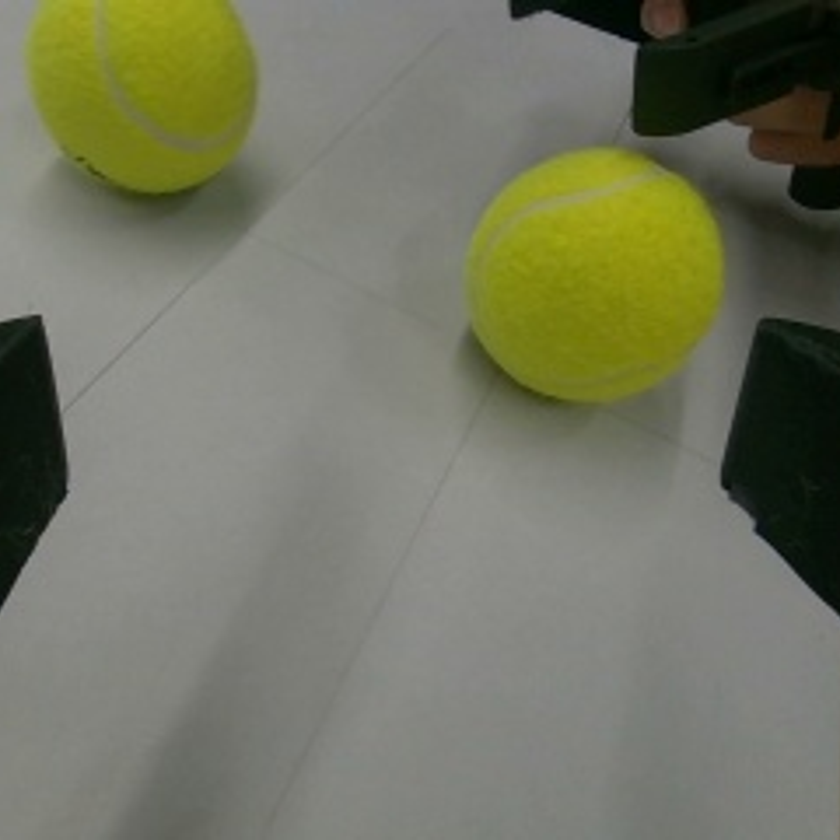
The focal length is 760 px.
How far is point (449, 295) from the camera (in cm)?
24.4
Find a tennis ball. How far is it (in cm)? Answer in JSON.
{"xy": [596, 243], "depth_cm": 17.8}
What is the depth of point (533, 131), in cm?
31.8
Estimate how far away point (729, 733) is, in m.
0.170
